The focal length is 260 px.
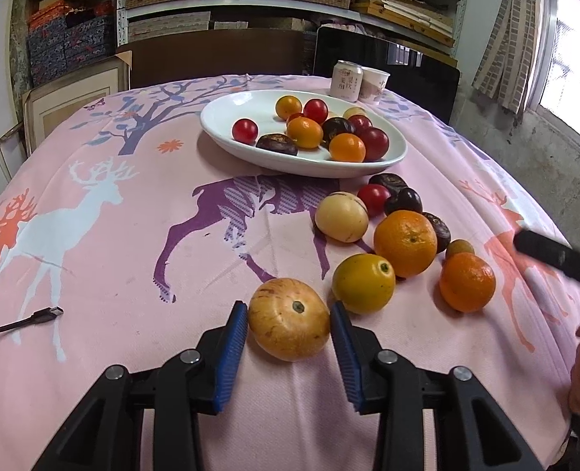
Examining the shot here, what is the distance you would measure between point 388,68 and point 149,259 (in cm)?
141.8

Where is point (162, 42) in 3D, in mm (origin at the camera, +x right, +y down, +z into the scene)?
(-566, -881, 807)

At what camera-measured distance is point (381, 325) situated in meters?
0.148

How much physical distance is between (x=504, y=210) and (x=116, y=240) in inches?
18.40

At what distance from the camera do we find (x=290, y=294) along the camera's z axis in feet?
0.404

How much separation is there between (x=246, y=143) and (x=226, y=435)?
0.263m

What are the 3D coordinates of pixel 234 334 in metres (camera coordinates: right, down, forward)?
(-0.022, 0.039, 0.095)

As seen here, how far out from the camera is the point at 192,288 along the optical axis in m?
0.153

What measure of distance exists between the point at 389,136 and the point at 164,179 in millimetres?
285

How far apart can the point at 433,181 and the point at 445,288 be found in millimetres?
189

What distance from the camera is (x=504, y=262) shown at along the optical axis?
0.200 metres

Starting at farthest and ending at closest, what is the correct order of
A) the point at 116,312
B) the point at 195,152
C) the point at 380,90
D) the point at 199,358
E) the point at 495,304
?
the point at 380,90 → the point at 195,152 → the point at 495,304 → the point at 116,312 → the point at 199,358

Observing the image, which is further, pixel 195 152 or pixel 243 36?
pixel 243 36

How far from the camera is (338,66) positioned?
0.461 m

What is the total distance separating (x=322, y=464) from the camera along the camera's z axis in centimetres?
8.6

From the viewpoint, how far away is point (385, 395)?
0.062 metres

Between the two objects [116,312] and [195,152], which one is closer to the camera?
[116,312]

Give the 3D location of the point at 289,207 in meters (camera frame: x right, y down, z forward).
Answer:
(-0.001, -0.024, 0.220)

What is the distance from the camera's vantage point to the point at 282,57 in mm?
1027

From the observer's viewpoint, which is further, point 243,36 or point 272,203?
point 243,36

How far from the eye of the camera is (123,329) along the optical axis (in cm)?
12.3

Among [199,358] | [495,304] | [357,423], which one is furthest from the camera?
[495,304]
